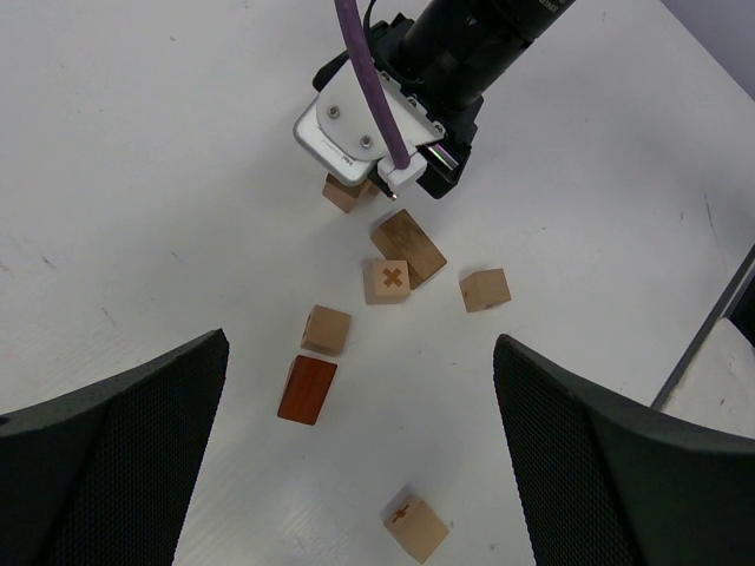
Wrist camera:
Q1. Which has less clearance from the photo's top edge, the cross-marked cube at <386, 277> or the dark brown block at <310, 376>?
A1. the cross-marked cube

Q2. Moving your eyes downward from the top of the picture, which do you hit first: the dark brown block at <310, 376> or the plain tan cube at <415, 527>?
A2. the dark brown block

